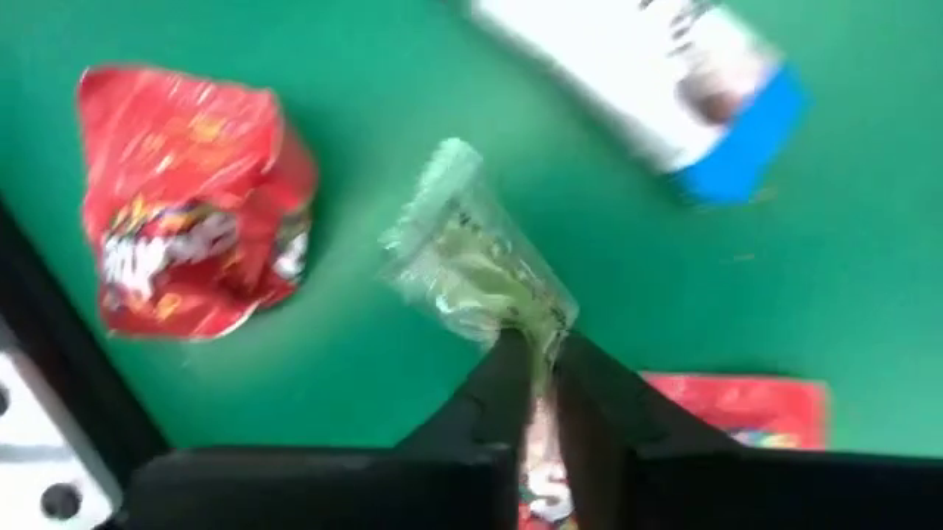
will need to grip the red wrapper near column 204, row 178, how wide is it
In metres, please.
Just about 0.049 metres.
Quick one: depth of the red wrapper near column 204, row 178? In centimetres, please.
Close to 10.3 centimetres.
